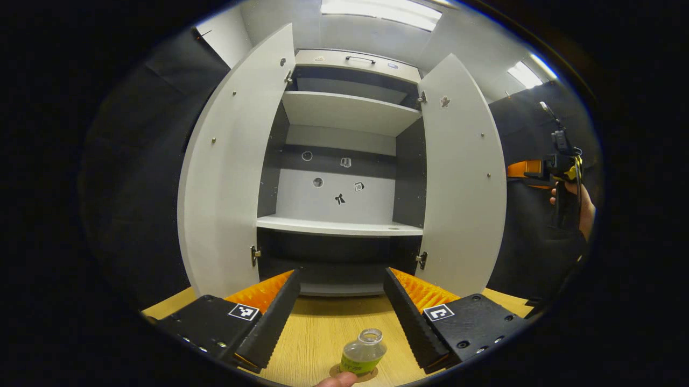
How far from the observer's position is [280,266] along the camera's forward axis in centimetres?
49.5

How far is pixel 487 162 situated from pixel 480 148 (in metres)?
0.04

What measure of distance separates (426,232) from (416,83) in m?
0.59

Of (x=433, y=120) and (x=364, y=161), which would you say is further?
(x=364, y=161)

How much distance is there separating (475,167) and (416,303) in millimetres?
318

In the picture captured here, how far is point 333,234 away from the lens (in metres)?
0.62

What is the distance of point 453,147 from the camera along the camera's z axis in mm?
337

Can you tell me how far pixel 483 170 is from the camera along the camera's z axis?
24.6 centimetres

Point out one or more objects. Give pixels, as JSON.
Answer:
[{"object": "table", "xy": [317, 328]}, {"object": "coaster", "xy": [335, 371]}]

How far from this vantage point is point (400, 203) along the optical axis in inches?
24.67

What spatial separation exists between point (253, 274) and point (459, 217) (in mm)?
478

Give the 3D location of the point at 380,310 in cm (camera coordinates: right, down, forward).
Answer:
(11.9, 43.4, 43.6)

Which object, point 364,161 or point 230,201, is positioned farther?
point 364,161

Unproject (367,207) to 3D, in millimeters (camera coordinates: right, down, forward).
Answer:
(92, 54, 673)

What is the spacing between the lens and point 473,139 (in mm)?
266

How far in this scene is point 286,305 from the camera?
100 millimetres

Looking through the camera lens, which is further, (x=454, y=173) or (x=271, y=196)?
(x=271, y=196)

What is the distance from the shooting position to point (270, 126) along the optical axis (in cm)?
37.7
